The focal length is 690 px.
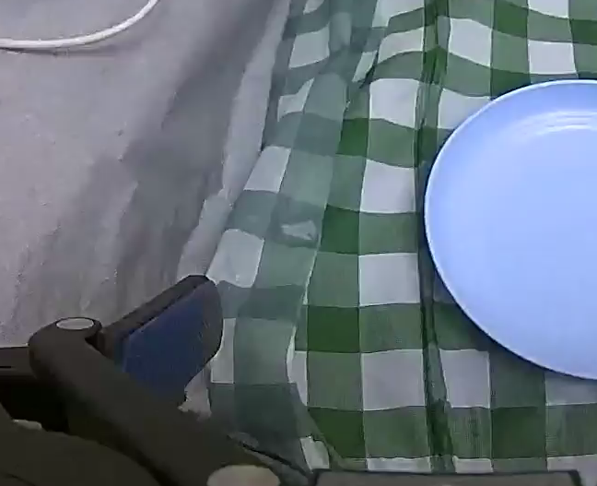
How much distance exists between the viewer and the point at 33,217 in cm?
26.8

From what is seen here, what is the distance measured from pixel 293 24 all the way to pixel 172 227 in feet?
0.639

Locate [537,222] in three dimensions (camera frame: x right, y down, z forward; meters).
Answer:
(0.134, -0.010, 0.371)

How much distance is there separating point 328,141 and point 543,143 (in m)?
0.130

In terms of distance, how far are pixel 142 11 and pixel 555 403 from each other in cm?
27.1

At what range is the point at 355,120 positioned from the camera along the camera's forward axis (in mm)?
402

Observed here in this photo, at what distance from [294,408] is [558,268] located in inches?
6.45

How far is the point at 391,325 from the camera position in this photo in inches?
14.10

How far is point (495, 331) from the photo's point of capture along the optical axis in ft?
1.060

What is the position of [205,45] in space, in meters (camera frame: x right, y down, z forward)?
(-0.053, -0.105, 0.362)

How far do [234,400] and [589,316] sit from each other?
18.6 centimetres

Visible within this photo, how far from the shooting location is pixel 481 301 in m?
0.350

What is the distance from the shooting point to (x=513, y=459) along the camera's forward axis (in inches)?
12.43

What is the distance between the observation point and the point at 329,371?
1.147 feet

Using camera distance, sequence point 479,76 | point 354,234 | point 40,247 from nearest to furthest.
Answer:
1. point 40,247
2. point 354,234
3. point 479,76

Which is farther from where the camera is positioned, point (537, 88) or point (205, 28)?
point (537, 88)

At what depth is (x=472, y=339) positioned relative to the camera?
0.345 m

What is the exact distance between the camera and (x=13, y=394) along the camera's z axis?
3.74 inches

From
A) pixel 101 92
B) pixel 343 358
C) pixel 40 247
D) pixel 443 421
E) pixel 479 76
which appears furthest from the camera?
pixel 479 76

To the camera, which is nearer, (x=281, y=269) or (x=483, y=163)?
(x=281, y=269)

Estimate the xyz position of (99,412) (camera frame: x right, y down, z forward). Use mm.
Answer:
(-25, 21, 80)

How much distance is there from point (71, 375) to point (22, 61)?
0.778 feet

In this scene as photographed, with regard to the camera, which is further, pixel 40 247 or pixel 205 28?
pixel 205 28
